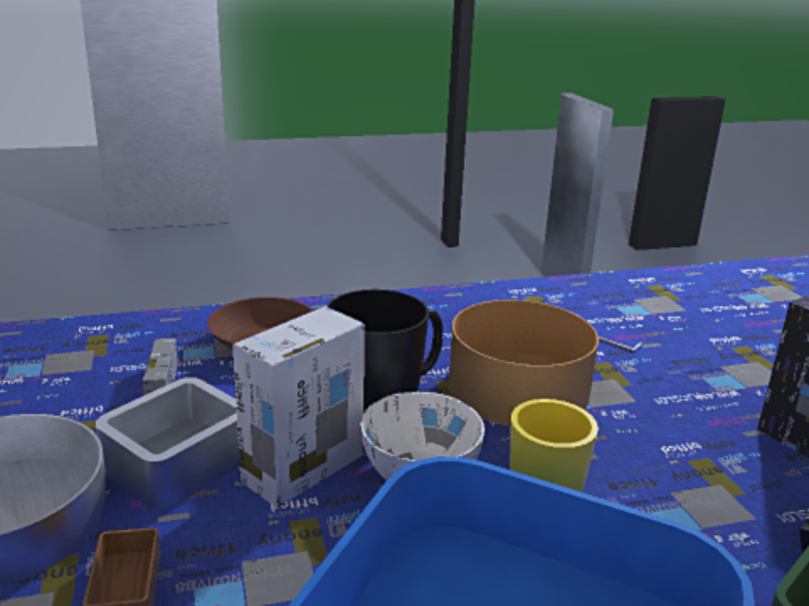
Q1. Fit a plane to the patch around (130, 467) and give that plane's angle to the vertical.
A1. approximately 0 degrees

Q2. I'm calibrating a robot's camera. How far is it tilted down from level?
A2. approximately 25 degrees

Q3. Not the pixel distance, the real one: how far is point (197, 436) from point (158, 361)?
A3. approximately 156 mm

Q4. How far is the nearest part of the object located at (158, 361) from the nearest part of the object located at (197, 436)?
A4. approximately 31 mm

